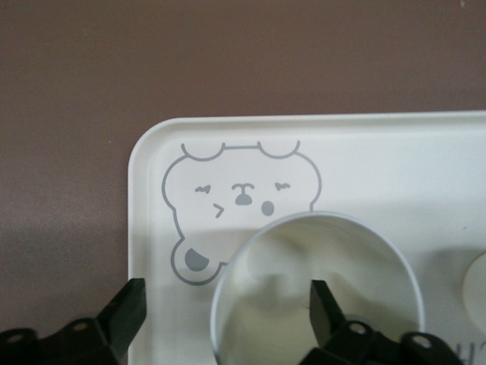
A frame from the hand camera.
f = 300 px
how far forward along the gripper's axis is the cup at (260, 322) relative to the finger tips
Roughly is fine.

Roughly 1 centimetre

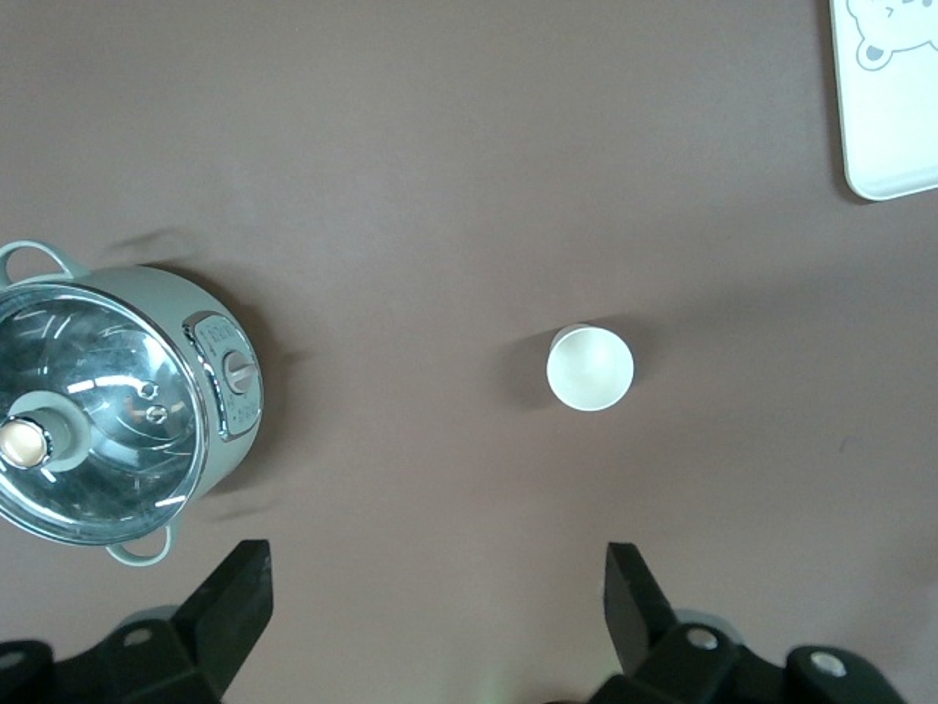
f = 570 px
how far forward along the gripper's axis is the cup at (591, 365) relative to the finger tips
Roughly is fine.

Roughly 35 centimetres

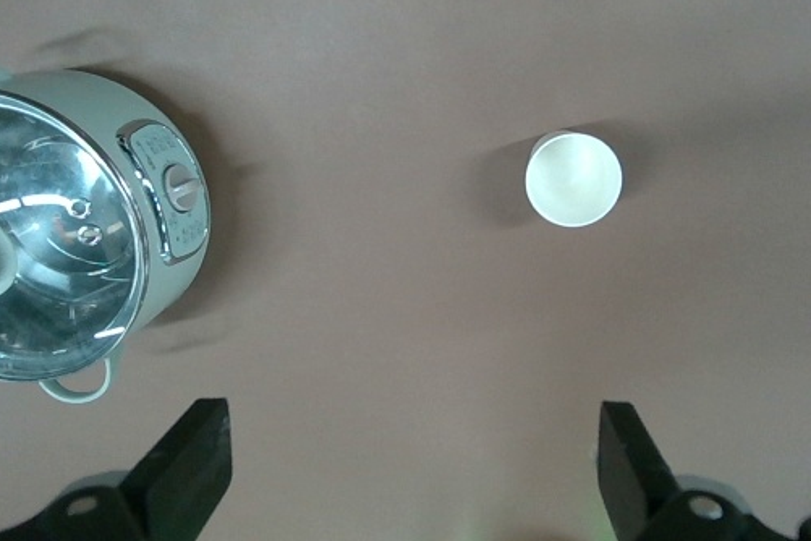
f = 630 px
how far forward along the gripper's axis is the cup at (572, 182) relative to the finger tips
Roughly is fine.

Roughly 35 centimetres

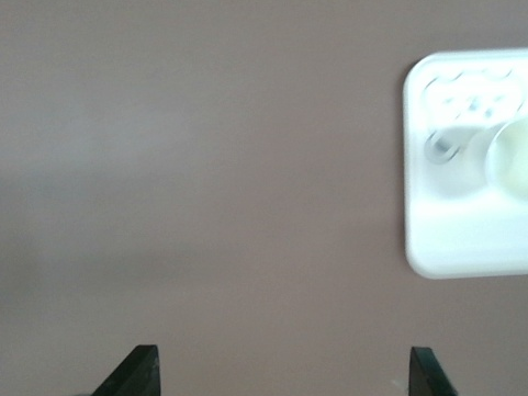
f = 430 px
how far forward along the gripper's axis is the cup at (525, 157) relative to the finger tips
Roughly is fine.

Roughly 27 centimetres

